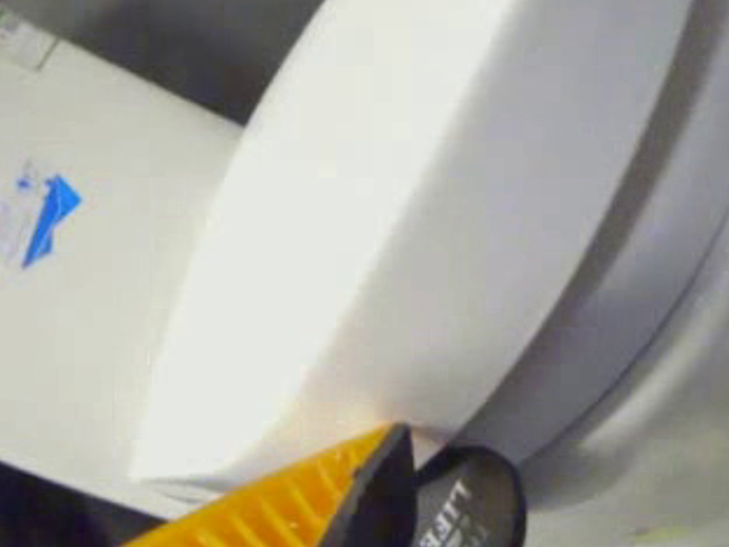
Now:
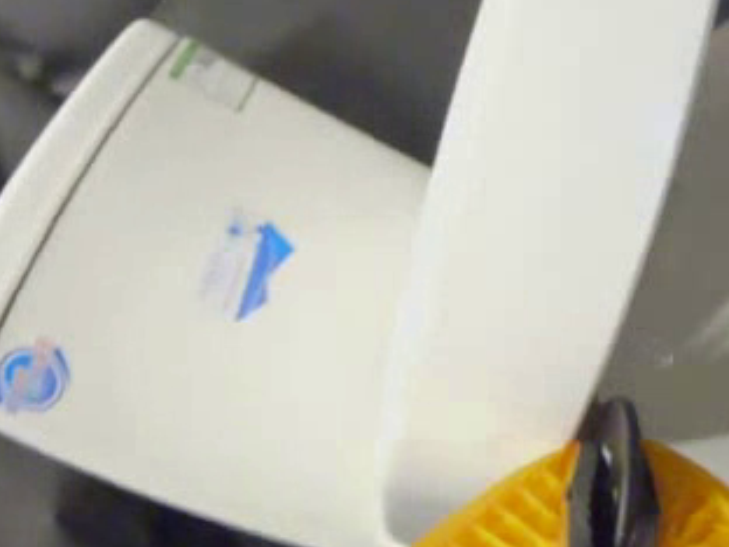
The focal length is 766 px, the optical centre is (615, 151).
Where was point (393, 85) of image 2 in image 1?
[216, 43]
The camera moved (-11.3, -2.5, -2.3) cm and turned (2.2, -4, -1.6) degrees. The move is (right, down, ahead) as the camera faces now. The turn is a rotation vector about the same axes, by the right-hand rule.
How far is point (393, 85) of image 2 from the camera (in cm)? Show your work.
Same point in image 1: (216, 43)
Lens distortion: too large to triangulate
Depth ≈ 65.3 cm
